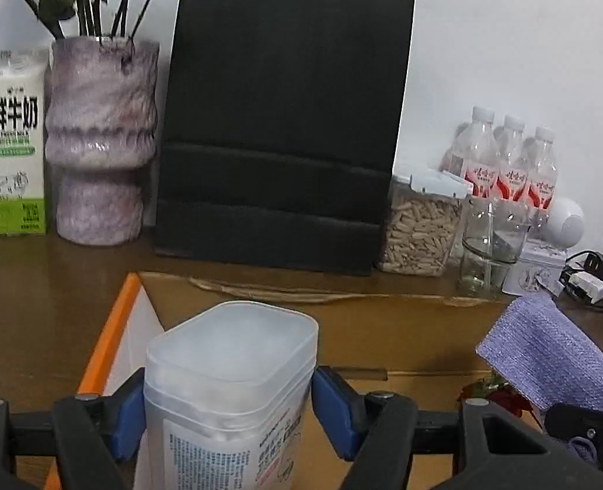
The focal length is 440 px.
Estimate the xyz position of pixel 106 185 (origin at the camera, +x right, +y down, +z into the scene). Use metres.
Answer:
(-0.215, -0.069, 0.450)

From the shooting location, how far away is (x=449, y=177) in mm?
550

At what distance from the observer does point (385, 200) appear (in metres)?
0.49

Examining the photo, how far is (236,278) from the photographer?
45.7 centimetres

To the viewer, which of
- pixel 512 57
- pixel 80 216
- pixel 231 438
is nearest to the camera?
pixel 231 438

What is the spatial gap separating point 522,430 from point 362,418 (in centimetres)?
4.1

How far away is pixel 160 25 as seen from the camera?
484 mm

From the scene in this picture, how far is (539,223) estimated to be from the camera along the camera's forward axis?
0.60 meters

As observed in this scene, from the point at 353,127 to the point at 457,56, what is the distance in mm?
239

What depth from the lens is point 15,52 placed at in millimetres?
407

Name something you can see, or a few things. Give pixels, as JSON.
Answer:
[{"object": "frosted plastic container", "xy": [233, 379]}]

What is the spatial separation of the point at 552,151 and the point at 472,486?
66.7cm

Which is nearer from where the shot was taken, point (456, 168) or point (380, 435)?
point (380, 435)

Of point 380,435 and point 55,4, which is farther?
point 55,4

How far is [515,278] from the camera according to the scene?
0.53 metres

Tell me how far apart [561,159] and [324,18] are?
467 mm

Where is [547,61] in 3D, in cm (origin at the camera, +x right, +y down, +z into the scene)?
(39.9, -28.8, 56.6)

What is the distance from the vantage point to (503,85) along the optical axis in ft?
1.88
